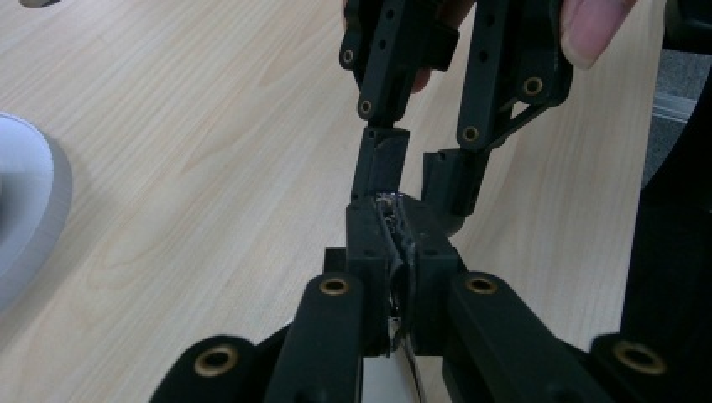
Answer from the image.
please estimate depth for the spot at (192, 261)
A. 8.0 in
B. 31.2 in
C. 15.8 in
A.
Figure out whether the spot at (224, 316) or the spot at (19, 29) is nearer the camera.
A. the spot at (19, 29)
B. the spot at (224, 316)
B.
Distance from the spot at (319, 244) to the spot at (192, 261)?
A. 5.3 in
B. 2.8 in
B.
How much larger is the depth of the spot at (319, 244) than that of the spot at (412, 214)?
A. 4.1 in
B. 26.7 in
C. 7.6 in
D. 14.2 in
A.
